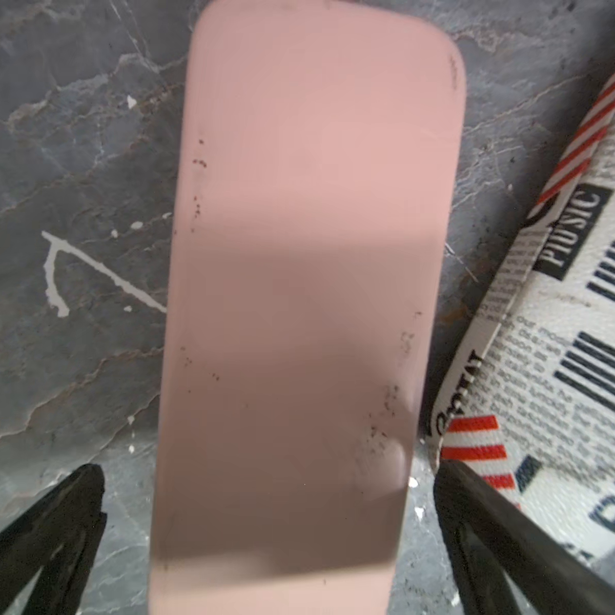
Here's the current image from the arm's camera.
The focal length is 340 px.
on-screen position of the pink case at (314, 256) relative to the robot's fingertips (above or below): Above
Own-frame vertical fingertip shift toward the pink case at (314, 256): Up
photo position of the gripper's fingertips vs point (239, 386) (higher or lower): Lower
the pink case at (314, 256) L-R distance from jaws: Right 1.0cm
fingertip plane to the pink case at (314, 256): 1.4cm
